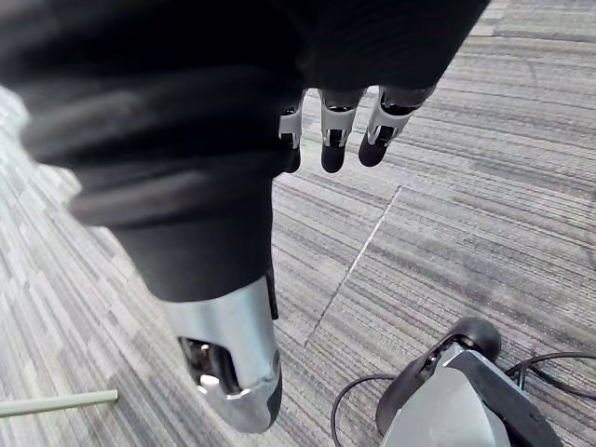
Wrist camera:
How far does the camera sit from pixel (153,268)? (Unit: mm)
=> approx. 61 mm
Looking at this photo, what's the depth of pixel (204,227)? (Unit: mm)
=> approx. 56 mm
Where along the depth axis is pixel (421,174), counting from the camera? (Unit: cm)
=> approx. 46.8 cm
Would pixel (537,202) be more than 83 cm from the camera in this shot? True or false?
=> false
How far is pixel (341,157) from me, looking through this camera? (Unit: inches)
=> approx. 7.7 in
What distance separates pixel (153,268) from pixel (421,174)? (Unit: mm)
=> approx. 489 mm
